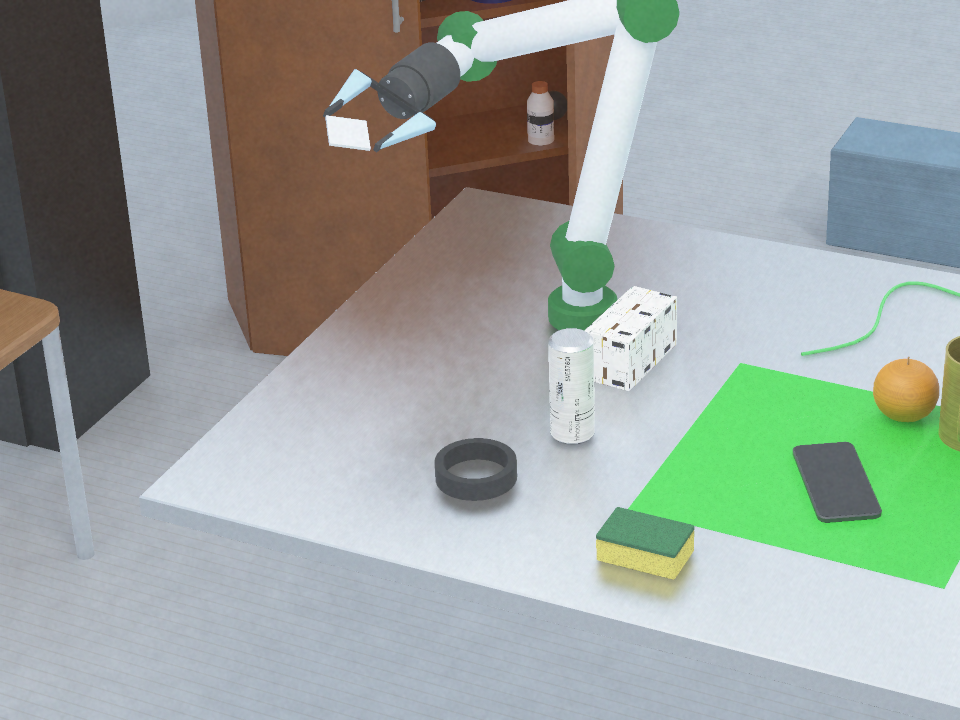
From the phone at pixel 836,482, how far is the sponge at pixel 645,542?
0.27 meters
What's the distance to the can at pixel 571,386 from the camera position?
2.51 meters
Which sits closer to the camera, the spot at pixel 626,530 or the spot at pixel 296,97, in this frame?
the spot at pixel 626,530
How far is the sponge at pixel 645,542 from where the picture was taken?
2.32 meters
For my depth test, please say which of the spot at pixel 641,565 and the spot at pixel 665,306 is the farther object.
the spot at pixel 665,306
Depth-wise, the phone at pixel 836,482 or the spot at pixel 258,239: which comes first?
the phone at pixel 836,482
